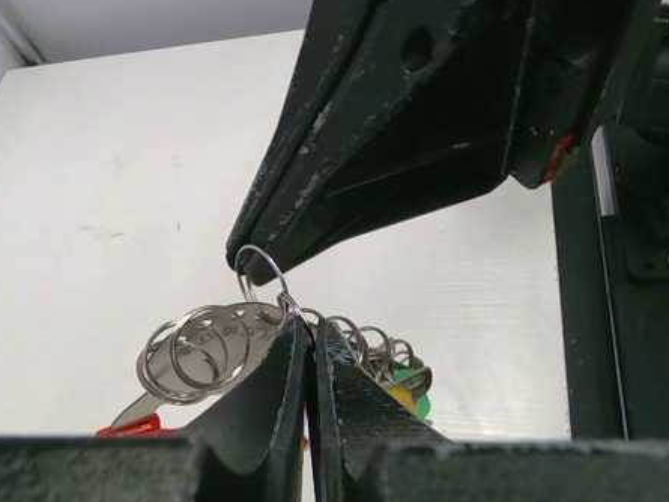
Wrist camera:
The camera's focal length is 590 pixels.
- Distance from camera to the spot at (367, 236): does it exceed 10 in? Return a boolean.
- True
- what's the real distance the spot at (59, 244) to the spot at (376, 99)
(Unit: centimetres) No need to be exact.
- Close to 55 cm.
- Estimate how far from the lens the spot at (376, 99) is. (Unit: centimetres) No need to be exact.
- Depth: 13 cm.
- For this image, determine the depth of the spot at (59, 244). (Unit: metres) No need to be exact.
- About 0.59 m from the camera.
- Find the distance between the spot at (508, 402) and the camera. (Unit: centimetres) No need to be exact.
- About 42 cm.
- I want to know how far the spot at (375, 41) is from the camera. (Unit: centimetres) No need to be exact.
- Maybe 12 cm.
